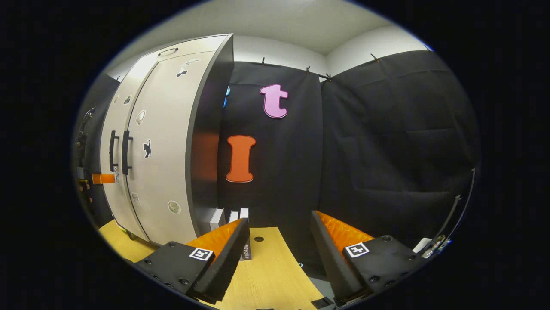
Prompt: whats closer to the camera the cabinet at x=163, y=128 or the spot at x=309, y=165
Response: the cabinet at x=163, y=128

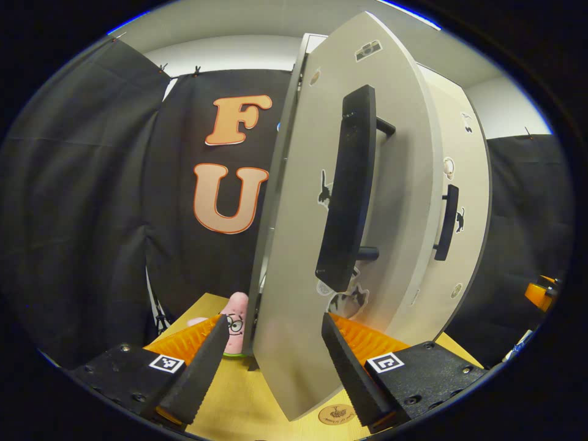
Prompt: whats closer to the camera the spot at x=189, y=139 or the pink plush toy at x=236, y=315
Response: the pink plush toy at x=236, y=315

